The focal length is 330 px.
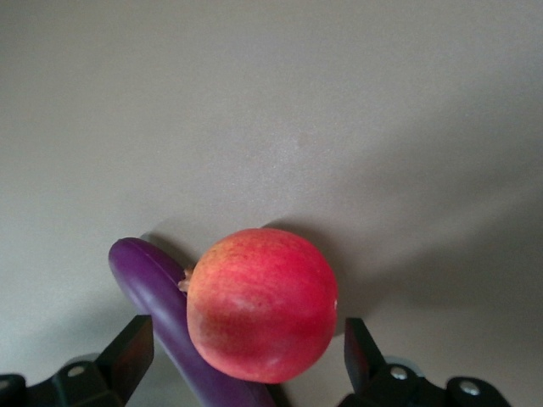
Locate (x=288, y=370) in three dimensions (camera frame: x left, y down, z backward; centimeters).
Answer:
(-0.7, 7.6, -15.1)

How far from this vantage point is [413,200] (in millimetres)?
179

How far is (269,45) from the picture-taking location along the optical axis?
19.4cm

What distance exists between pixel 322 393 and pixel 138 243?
0.156 m

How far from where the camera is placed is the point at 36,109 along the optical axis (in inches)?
10.27

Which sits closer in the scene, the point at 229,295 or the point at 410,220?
the point at 229,295

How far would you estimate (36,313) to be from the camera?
0.968 ft

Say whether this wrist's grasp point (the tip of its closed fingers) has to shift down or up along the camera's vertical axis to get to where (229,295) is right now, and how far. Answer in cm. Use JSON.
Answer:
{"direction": "up", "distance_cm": 2.0}

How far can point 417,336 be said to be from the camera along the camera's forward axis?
0.188 metres

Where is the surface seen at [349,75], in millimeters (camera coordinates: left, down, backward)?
(-42, -72, -181)

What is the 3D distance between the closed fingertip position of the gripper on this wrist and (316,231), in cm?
6.7

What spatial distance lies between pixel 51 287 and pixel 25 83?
17.2cm

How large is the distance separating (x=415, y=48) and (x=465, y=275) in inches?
4.86

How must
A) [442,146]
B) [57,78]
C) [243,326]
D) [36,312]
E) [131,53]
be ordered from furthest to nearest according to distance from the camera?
[36,312], [57,78], [131,53], [442,146], [243,326]

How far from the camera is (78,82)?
0.800 feet

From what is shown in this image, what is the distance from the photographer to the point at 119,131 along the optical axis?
23.8 centimetres

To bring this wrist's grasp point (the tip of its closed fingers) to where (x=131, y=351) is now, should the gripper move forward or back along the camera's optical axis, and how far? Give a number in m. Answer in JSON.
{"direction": "back", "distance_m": 0.037}

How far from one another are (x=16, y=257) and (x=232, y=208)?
223mm

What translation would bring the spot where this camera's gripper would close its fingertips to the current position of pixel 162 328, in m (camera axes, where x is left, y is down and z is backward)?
(0.057, 0.016, -0.035)

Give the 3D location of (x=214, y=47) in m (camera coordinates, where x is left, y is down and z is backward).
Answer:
(0.037, -0.099, -0.205)

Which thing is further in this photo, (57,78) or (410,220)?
(57,78)

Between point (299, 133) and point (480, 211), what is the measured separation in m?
0.106

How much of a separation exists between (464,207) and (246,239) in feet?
0.378

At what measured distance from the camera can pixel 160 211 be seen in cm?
23.5

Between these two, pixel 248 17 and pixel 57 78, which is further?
pixel 57 78

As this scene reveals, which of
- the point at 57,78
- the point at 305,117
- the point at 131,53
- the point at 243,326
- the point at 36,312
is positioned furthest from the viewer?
the point at 36,312

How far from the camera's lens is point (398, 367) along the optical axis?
10.6cm
